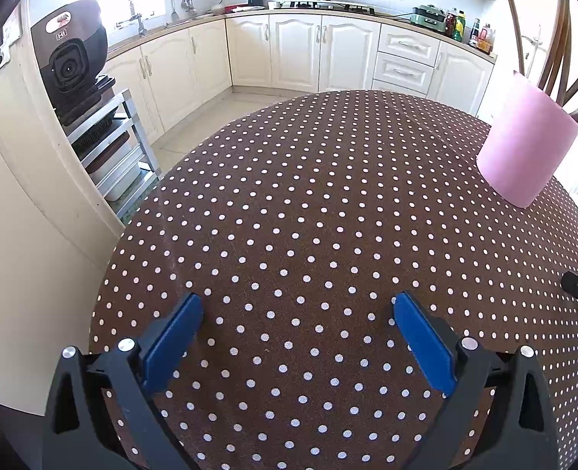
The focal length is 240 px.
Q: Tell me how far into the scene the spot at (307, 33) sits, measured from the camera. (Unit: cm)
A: Close to 122.4 centimeters.
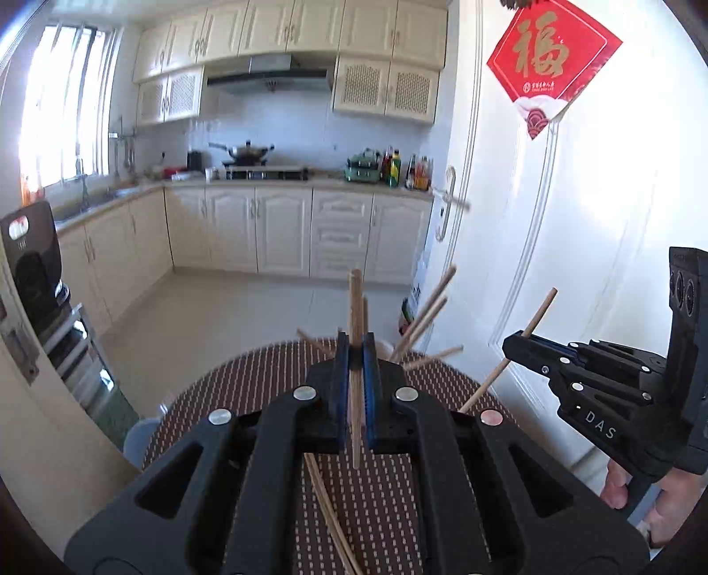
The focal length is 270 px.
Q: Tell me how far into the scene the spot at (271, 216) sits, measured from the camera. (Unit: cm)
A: Close to 177.7 centimeters.
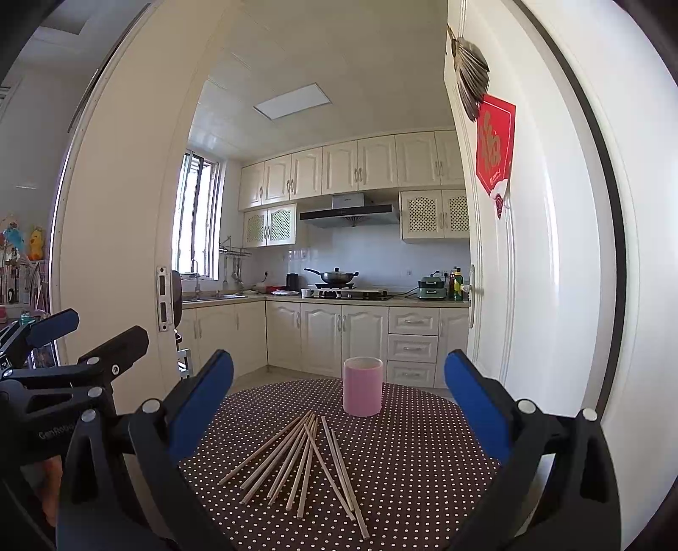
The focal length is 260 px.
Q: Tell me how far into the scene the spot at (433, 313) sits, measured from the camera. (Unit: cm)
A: Close to 185.1 centimeters.
